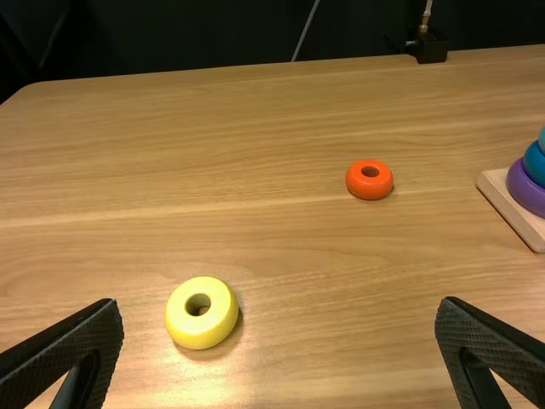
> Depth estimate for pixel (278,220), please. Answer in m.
0.297
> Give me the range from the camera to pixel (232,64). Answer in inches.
25.2
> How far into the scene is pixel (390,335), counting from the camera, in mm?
214
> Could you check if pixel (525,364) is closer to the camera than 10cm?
Yes.
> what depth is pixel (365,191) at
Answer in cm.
30.0
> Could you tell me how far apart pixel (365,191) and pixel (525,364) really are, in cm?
24.8
